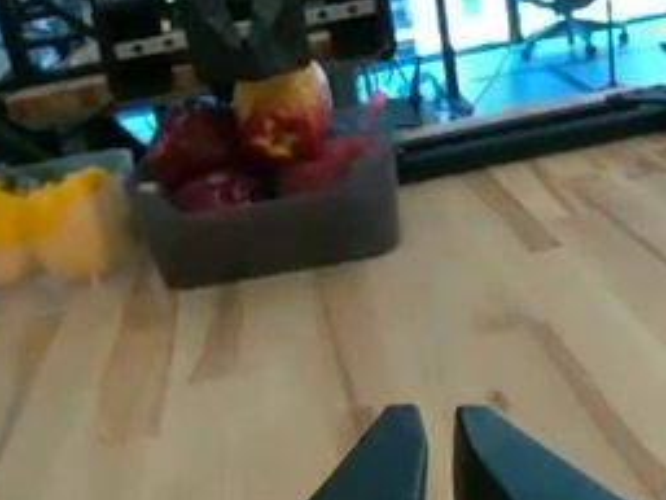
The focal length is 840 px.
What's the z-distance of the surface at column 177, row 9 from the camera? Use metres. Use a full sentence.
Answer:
Seen from the camera, the surface at column 177, row 9 lies at a depth of 0.537 metres.
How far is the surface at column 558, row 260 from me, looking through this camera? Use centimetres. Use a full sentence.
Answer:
The surface at column 558, row 260 sits 55.2 centimetres from the camera.
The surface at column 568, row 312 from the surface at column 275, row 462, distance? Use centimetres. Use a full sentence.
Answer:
The surface at column 275, row 462 lies at a distance from the surface at column 568, row 312 of about 19.3 centimetres.
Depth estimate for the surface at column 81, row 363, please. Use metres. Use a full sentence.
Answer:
The surface at column 81, row 363 has a depth from the camera of 0.539 metres.
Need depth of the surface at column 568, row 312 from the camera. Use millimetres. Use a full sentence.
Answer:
The depth of the surface at column 568, row 312 is 480 millimetres.
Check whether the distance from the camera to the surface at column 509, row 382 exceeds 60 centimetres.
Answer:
No
